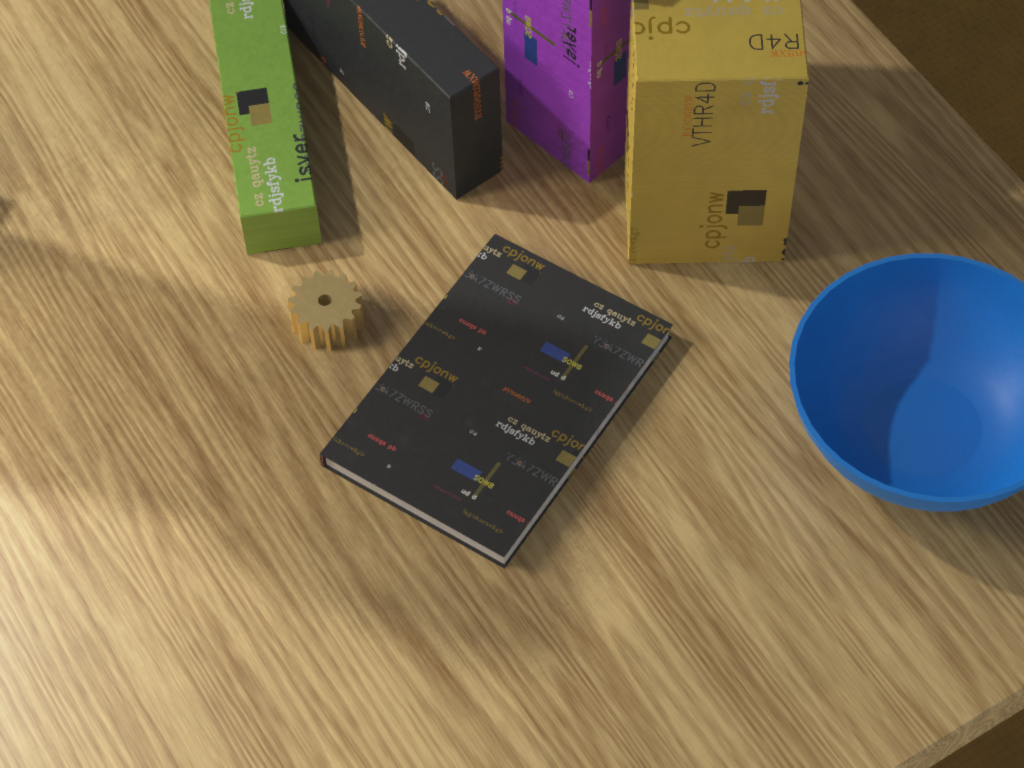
Query: How broad is the book?
Result: 0.4 feet
Query: Does the gear measure less than 0.073 feet from side to side?
Result: No
Query: I'd like the distance from the camera to the bowl.
Result: 4.3 feet
Query: Please report the distance between the lens and the box at (264,125).
Result: 4.5 feet
Query: What's the distance to the gear from the camera position?
Result: 4.3 feet
Query: Can you measure the book at (497,399) to the box at (264,125)?
Result: 0.7 feet
